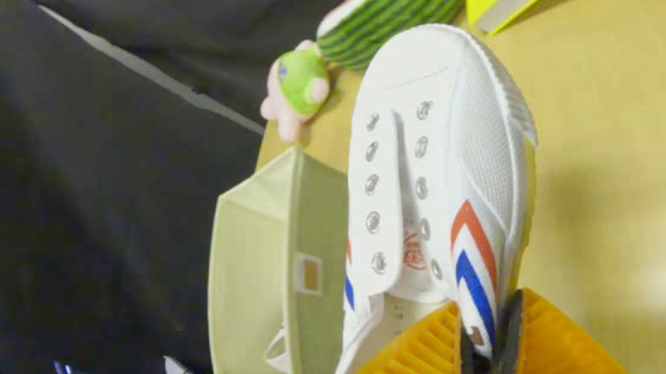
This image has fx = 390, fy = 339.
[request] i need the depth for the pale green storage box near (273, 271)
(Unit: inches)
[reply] About 22.7 inches
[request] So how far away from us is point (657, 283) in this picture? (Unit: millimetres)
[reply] About 219 millimetres
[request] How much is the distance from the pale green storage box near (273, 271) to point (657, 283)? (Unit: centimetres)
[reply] About 49.6 centimetres
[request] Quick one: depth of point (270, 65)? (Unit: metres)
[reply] About 1.008 metres
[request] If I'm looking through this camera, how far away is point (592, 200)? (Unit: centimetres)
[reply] About 29.6 centimetres
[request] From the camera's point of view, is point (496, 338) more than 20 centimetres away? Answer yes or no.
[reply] No
